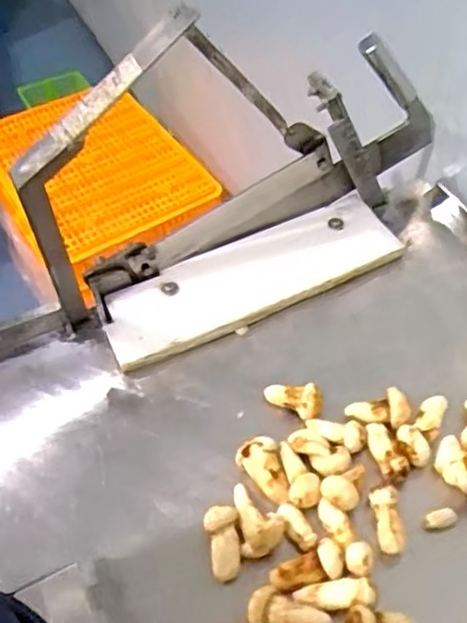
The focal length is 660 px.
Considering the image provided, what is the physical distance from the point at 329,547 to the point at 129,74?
38.5 cm

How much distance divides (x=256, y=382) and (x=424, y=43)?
0.417 meters

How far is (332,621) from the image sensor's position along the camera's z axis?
1.641 ft

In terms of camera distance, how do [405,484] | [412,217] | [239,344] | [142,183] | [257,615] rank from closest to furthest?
[257,615]
[405,484]
[239,344]
[412,217]
[142,183]

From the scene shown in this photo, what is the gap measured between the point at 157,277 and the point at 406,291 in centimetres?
25.8

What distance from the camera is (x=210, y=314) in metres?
0.643

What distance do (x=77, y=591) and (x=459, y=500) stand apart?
310mm

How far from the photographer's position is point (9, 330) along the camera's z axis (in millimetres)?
650

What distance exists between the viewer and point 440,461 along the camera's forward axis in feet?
1.805

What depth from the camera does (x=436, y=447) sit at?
0.555 m

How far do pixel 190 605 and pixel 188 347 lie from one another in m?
0.225

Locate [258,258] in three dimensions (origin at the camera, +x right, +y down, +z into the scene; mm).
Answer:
(26, -56, 686)

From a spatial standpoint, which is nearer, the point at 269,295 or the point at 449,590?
the point at 449,590

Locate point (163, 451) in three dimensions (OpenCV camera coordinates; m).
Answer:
(-0.061, 0.122, 0.596)

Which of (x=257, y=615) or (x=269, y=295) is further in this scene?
(x=269, y=295)

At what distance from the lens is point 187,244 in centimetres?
68.4

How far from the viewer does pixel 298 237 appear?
0.706 m

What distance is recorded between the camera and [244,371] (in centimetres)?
62.2

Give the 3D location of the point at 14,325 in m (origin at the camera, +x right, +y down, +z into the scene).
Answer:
(-0.211, 0.012, 0.651)

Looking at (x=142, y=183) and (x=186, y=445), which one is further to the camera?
(x=142, y=183)

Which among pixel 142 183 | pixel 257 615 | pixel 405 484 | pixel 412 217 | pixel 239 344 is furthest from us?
pixel 142 183

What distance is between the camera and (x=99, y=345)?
0.642 m

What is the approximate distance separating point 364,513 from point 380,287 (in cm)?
23.4
